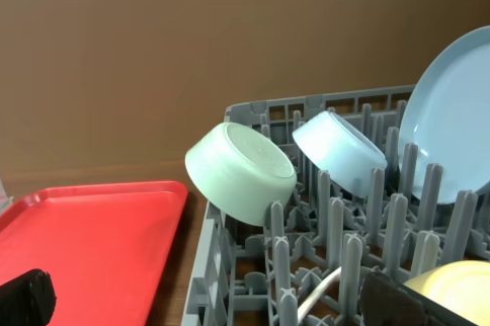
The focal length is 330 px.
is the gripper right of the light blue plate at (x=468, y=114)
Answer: No
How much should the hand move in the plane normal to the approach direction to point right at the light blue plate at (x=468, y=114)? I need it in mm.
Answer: right by 289 and down by 26
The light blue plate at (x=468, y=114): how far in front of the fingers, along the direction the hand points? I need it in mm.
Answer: 281
